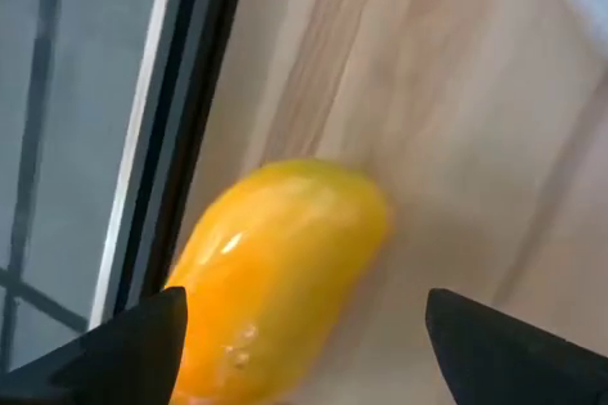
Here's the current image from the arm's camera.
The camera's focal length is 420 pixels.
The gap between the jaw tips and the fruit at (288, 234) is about 1.1 inches.
